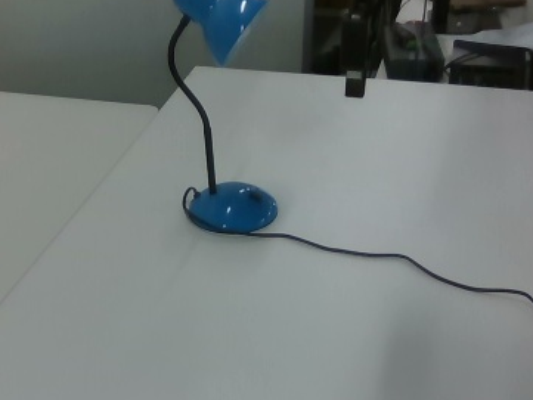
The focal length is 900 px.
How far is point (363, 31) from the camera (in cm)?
94.8
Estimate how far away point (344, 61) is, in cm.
98.0
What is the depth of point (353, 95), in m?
1.02
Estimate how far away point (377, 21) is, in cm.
98.2
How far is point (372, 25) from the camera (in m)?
0.98
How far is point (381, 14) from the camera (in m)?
0.98
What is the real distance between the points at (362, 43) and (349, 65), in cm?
3.2
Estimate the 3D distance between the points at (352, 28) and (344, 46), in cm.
2.2
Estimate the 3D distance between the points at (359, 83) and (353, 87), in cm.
0.9
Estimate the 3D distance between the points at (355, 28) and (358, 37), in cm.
1.0
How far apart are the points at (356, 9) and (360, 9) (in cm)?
0.5
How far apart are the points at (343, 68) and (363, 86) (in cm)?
4.4
